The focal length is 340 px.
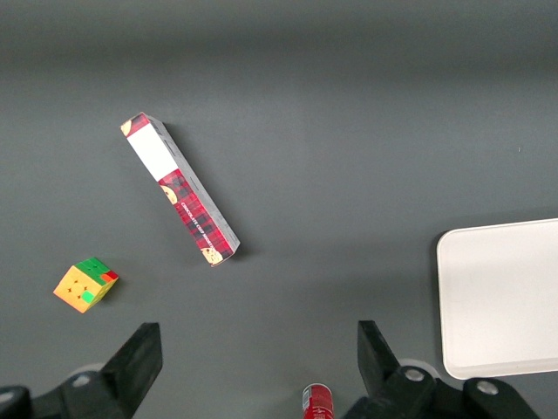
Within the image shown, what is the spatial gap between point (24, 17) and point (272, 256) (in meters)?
0.541

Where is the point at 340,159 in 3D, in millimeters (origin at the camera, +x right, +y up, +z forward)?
(95, 89, 549)

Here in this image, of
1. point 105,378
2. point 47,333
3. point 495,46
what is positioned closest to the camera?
point 105,378

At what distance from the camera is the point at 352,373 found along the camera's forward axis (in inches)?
23.40

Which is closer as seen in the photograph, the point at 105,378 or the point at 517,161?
the point at 105,378

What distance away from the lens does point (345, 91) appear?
0.536 metres

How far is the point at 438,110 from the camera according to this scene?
53.7cm

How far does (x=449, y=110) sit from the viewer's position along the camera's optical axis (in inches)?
21.13

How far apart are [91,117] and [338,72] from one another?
1.325ft

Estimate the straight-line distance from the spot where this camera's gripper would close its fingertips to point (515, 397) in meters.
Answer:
0.105

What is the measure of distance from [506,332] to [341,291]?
29.5cm

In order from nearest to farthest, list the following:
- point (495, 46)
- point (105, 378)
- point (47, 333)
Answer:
point (105, 378) → point (495, 46) → point (47, 333)

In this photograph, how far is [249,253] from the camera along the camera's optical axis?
57.1cm

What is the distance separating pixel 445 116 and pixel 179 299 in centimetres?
53.5

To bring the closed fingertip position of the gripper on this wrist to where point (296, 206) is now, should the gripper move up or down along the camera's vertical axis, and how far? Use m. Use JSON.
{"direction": "up", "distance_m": 0.065}

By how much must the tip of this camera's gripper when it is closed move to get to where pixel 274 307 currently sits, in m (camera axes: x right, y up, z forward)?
(-0.001, -0.109, 0.418)

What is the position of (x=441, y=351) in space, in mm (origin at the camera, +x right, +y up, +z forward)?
(279, -239, 586)

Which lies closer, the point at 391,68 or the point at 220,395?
the point at 391,68

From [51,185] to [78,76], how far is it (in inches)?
7.24

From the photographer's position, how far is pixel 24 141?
55.2 cm

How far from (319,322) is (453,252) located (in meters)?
0.255

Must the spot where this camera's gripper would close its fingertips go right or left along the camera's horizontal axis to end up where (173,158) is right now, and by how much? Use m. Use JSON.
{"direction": "left", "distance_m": 0.140}

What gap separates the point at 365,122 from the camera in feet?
1.775

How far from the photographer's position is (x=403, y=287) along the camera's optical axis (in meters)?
0.574

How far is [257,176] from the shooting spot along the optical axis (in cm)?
55.4

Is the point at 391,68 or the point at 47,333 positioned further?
the point at 47,333

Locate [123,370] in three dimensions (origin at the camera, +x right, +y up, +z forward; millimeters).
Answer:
(-54, -53, 114)
